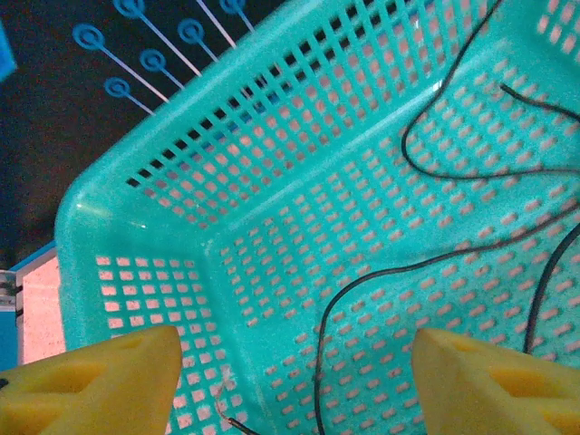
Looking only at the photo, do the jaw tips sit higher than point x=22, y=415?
yes

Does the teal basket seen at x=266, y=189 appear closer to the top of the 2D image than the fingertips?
yes

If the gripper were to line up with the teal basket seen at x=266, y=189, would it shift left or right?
left

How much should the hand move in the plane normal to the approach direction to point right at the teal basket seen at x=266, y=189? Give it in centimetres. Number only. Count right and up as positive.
[-2.2, -3.3]

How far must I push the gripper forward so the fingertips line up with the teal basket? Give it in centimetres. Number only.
18.5

